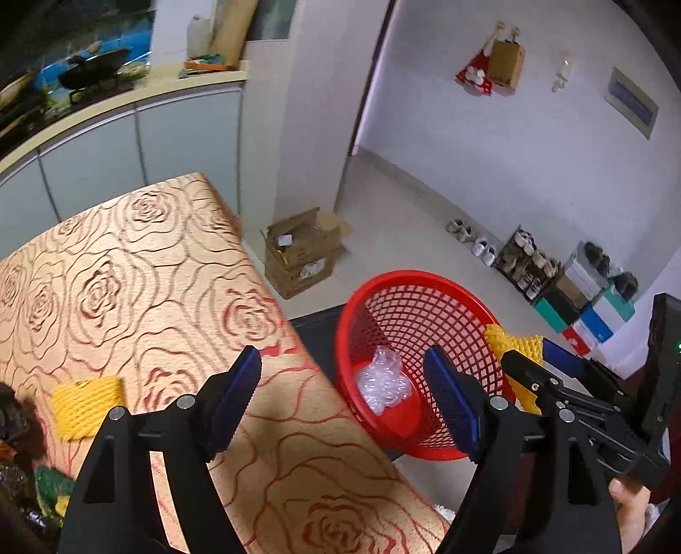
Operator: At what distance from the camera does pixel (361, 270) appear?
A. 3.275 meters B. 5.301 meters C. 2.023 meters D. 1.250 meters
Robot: D
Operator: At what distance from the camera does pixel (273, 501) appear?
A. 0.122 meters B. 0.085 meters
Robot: A
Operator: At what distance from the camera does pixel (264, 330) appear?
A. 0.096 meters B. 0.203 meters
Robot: B
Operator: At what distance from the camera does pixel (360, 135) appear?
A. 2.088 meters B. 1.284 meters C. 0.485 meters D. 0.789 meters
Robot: A
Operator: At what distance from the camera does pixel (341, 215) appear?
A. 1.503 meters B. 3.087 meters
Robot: A
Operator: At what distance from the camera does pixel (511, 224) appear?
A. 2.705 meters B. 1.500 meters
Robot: B
